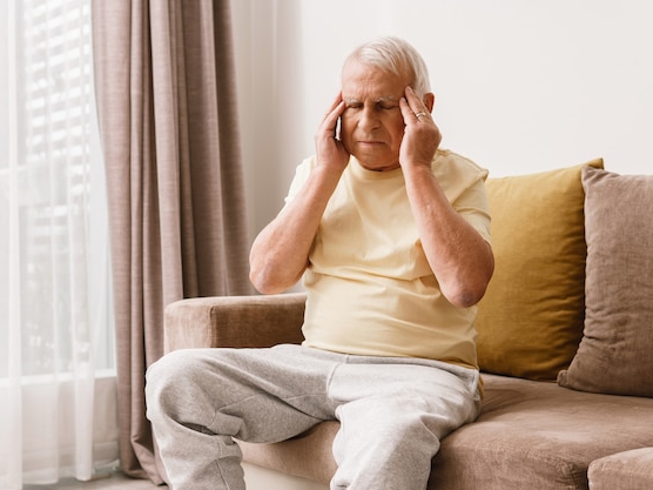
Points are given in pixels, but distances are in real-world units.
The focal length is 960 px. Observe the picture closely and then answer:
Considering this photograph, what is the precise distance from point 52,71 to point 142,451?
128 centimetres

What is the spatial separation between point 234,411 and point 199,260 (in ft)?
5.16

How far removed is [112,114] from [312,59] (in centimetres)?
75

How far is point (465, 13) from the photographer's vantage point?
2854mm

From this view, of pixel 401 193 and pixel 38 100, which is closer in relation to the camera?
pixel 401 193

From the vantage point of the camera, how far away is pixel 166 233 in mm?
3191

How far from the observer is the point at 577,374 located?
212cm

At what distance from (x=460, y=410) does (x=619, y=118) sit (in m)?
1.11

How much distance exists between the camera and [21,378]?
9.95 feet

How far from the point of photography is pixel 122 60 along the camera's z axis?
127 inches

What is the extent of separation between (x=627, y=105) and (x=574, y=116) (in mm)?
162

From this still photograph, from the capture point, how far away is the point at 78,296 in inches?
124

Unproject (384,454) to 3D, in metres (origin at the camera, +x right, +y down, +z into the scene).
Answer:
(0.09, 0.33, 1.50)

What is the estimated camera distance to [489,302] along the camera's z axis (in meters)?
2.32

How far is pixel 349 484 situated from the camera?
152 cm

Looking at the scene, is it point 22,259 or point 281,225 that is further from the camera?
point 22,259

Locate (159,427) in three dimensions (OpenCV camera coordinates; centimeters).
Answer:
(-31, 34, 178)

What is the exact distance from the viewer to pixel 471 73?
283 cm

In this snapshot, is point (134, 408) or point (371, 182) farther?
point (134, 408)

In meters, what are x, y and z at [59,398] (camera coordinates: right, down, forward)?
(-0.87, 0.50, 3.14)

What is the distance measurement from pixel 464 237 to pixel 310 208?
0.35 m
